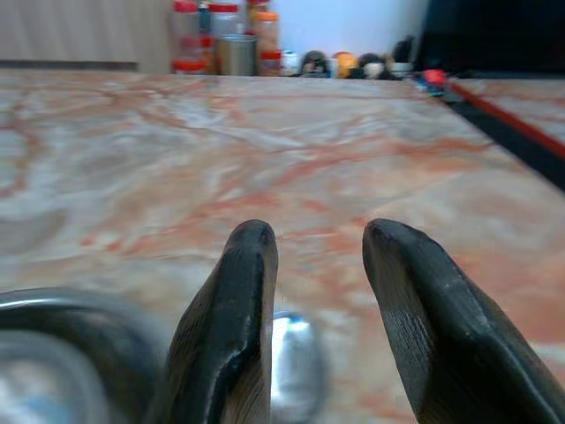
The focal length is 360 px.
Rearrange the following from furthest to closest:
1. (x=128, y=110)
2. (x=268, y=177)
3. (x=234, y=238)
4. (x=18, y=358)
(x=128, y=110)
(x=268, y=177)
(x=18, y=358)
(x=234, y=238)

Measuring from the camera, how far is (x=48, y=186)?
0.358 metres

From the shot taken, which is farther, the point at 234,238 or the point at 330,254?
the point at 330,254

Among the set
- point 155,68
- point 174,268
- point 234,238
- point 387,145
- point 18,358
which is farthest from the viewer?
point 155,68

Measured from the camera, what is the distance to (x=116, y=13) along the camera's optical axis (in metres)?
0.840

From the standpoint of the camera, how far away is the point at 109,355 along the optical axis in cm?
15.1

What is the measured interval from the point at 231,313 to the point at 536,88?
100.7cm

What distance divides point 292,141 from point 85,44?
28.21 inches

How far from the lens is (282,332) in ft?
0.656

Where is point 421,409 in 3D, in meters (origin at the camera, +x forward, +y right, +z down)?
(0.070, 0.027, 0.039)

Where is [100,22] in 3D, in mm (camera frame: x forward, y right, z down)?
(850, -436, -445)

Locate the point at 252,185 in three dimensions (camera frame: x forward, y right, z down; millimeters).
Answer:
(372, -33, -25)

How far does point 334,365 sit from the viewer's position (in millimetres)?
200

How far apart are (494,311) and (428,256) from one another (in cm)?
1.5

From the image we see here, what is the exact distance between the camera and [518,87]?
829mm

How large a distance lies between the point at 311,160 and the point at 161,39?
828mm

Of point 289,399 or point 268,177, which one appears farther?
point 268,177

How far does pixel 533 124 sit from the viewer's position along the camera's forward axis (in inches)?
22.25

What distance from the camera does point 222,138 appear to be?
0.477 m

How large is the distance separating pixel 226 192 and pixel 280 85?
0.551 metres

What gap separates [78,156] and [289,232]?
11.17 inches

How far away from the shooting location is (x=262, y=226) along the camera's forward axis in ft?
0.311

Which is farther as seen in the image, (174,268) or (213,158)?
(213,158)
